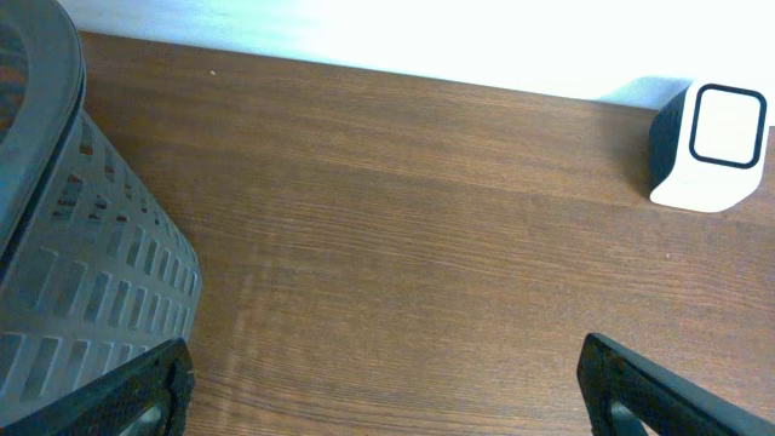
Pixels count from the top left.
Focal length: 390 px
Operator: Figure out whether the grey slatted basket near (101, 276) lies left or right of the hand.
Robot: left
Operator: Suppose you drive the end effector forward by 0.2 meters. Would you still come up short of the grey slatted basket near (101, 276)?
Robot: no
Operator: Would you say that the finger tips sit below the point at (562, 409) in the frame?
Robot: no
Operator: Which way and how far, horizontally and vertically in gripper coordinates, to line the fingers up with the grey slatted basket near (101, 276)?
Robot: 0.163 meters left; 0.055 meters down
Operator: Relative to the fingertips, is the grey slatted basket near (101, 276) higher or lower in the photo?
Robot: higher
